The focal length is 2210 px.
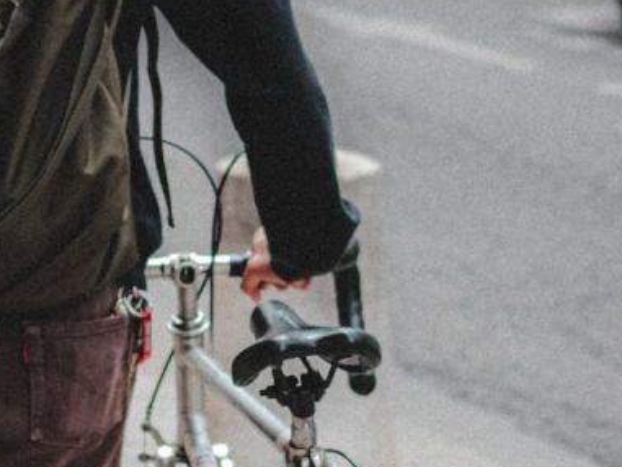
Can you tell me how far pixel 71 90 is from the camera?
237 centimetres

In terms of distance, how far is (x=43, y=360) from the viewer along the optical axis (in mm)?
2498

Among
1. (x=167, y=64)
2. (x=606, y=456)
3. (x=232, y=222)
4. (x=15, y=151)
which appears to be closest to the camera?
(x=15, y=151)

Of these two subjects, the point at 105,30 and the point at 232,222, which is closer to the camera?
the point at 105,30

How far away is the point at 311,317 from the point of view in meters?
4.57

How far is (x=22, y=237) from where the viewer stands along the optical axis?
7.79 feet

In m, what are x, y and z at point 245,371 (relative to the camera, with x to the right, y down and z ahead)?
(-0.08, 0.16, 2.61)

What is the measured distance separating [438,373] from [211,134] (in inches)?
112

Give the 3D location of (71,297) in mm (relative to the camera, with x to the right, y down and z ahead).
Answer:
(-271, 73, 2486)

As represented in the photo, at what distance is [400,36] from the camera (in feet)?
36.3

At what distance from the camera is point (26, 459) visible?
2534mm

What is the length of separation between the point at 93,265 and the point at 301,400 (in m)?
0.29

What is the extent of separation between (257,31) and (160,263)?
0.56 metres

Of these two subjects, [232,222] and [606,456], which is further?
[606,456]

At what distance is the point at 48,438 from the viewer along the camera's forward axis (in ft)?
8.25

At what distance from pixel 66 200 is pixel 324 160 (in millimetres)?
359

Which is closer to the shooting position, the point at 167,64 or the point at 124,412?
the point at 124,412

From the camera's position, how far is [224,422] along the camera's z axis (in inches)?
179

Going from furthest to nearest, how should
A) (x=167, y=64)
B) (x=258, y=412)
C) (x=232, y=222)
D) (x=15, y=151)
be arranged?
(x=167, y=64)
(x=232, y=222)
(x=258, y=412)
(x=15, y=151)

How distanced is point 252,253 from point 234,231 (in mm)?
1649

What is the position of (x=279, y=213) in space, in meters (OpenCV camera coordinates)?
(-0.04, -0.02, 2.65)

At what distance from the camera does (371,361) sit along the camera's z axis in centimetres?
259

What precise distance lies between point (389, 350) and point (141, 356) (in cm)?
196
